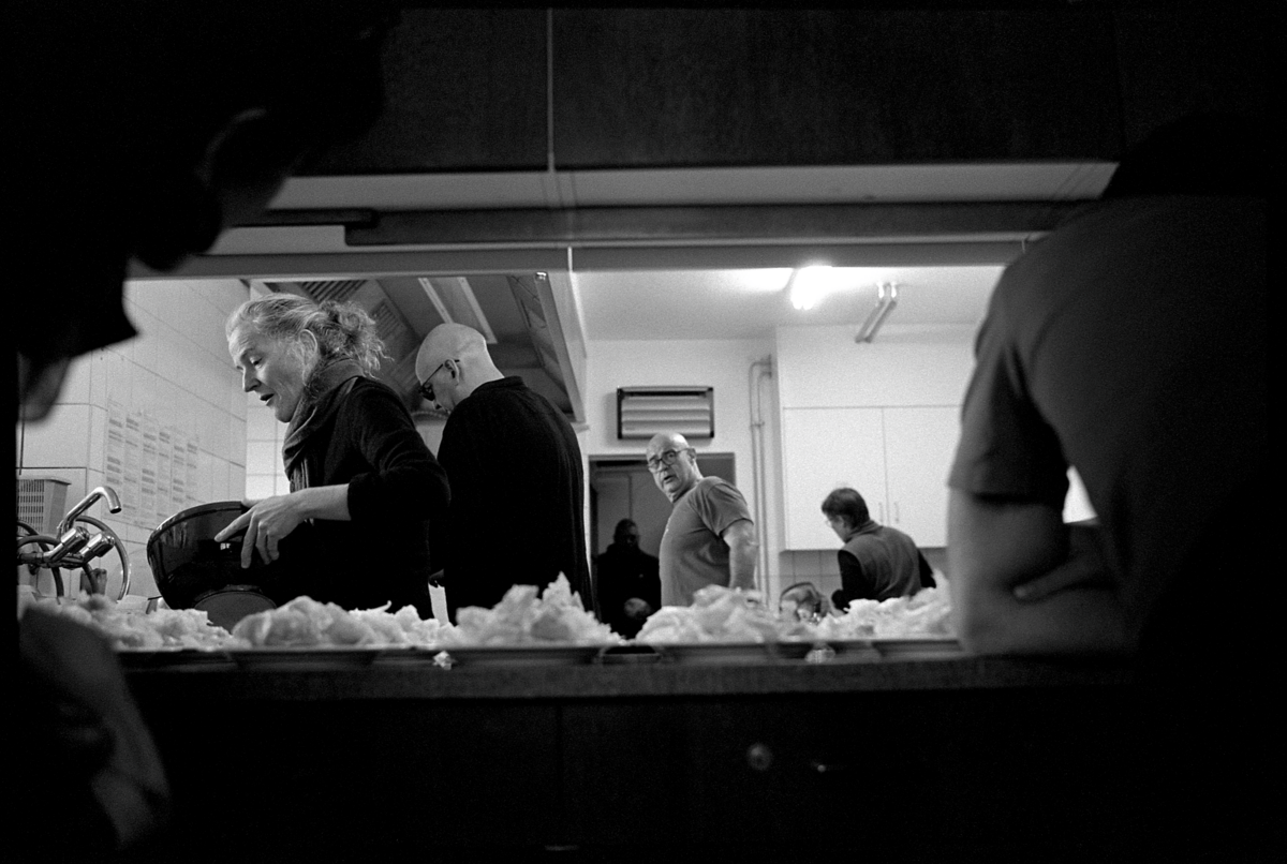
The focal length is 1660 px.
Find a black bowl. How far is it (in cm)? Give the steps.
Position in the image: (208, 556)
Edge pixels: (148, 542), (291, 580)
Span in pixels = sqrt((291 - 148)^2 + (580 - 542)^2) = 148 px
Actual span: about 40.4 cm
Distance from the camera = focal length * actual span / span in pixels = 1660 * 40.4 / 148 = 453.1 cm
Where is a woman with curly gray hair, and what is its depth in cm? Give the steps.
Position in the image: (336, 458)
Edge pixels: (290, 296), (378, 605)
Span in pixels = sqrt((378 - 290)^2 + (605 - 296)^2) = 321 px
Actual span: about 89.3 cm
Distance from the camera = focal length * actual span / span in pixels = 1660 * 89.3 / 321 = 461.8 cm
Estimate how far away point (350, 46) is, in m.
3.533
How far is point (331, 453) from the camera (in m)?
4.696
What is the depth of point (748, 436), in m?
6.487
